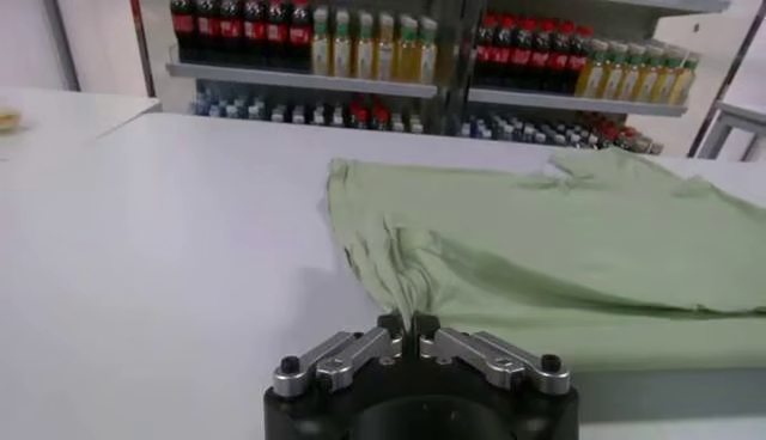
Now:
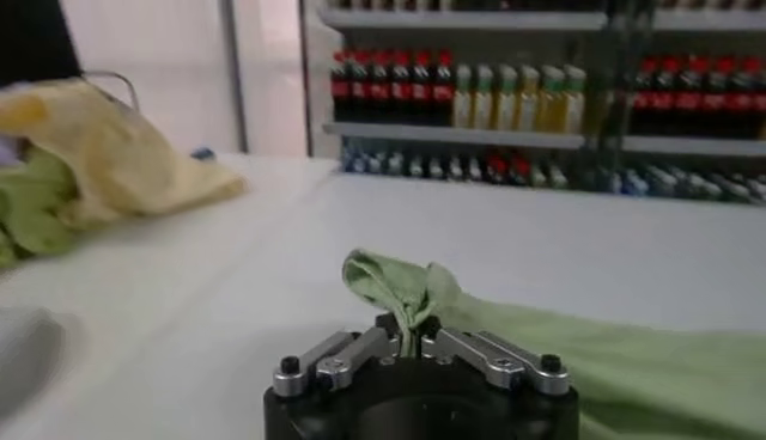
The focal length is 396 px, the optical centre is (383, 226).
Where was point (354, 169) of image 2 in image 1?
[208, 114]
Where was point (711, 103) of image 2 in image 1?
[538, 60]
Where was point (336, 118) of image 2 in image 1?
[182, 58]
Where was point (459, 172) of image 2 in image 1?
[321, 120]
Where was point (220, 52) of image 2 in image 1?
out of view
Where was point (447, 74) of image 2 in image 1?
[301, 15]
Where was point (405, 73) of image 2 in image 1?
[256, 10]
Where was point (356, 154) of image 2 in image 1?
[212, 101]
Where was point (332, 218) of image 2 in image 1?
[129, 156]
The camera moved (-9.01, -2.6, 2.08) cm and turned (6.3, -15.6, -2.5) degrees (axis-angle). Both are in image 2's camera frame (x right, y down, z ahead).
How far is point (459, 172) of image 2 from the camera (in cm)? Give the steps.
Match in image 1: (321, 120)
Lens distortion: small
With the camera's turn undone = (321, 120) rotated by (-6.3, 15.6, 2.5) degrees = (433, 166)
Shift in x = 433 - 459 = -26 px
Pixels from centre = 433 - 383 = 50 px
Depth = (focal length · move right - pixels from centre · move ahead) / shift = (396 · (-9.01) - 50 · 2.08) / (-26) = (-3567.96 - 104) / (-26) = -3671.96 / (-26) = 141.2 cm
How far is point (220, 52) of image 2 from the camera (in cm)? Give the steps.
Match in image 1: out of view, so can't triangulate
Depth by eye ≈ 206.0 cm
